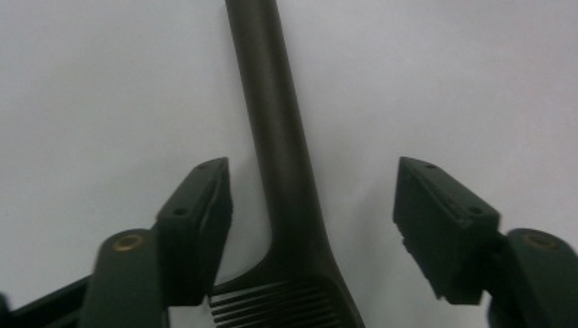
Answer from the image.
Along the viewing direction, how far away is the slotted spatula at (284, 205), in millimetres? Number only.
109

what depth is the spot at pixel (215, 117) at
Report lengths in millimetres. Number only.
123

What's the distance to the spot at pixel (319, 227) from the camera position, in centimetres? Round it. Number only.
11

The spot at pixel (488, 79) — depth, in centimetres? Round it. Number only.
15

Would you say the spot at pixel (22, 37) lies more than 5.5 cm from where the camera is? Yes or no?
Yes

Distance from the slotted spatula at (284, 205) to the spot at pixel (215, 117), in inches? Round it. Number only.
2

